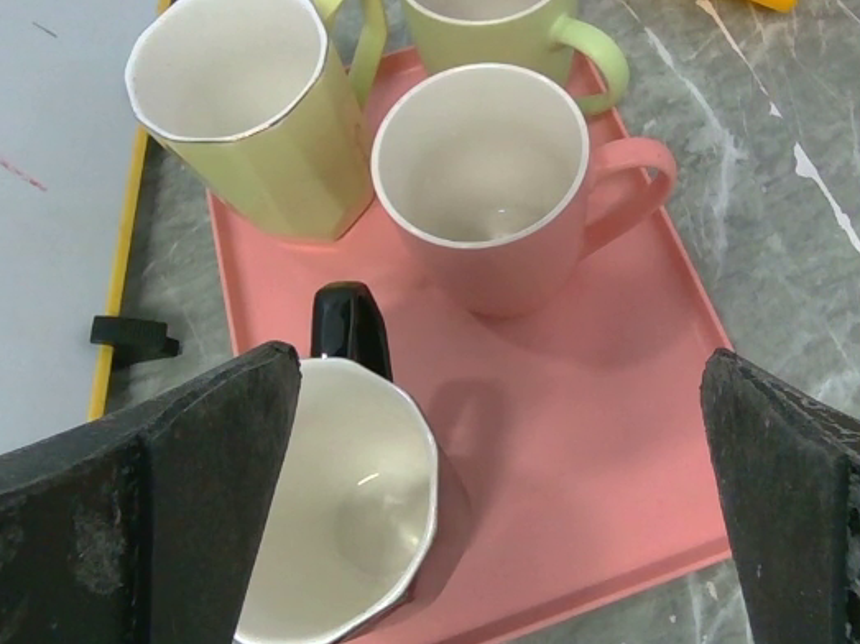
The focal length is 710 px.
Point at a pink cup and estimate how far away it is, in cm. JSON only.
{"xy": [489, 171], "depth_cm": 32.6}
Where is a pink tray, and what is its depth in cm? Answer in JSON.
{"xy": [558, 391], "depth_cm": 33.0}
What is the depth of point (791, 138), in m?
0.377
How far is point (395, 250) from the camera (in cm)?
36.6
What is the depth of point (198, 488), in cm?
10.4
